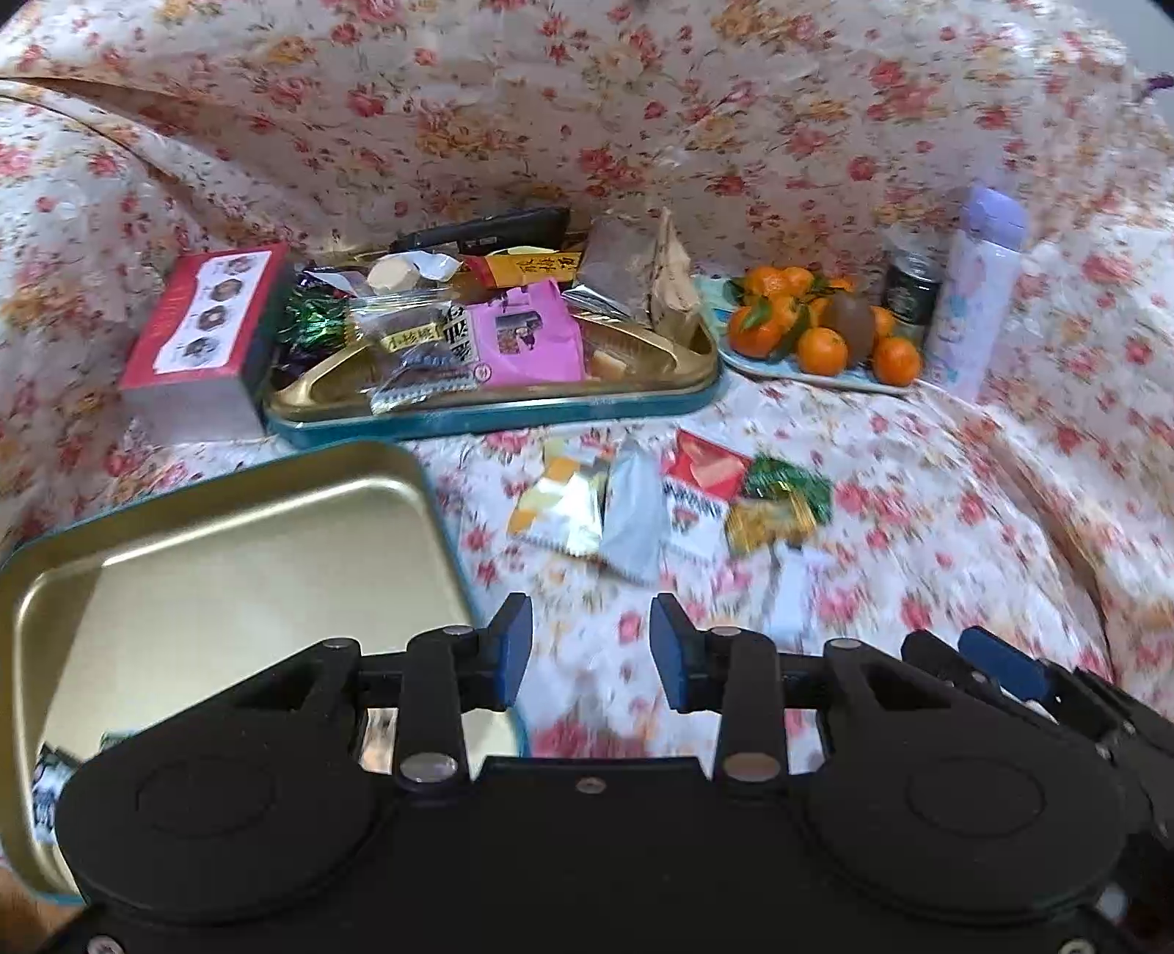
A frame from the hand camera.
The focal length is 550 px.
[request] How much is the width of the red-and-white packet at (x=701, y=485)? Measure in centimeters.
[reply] around 3.9 cm
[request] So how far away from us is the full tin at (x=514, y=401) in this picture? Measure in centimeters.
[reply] around 32.2 cm
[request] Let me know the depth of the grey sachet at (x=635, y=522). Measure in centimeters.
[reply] around 27.8 cm
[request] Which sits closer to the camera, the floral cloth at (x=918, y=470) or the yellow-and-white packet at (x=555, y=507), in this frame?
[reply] the yellow-and-white packet
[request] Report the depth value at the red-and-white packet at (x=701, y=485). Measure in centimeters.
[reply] around 30.9 cm
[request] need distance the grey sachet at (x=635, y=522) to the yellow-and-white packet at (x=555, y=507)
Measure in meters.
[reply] around 0.045 m
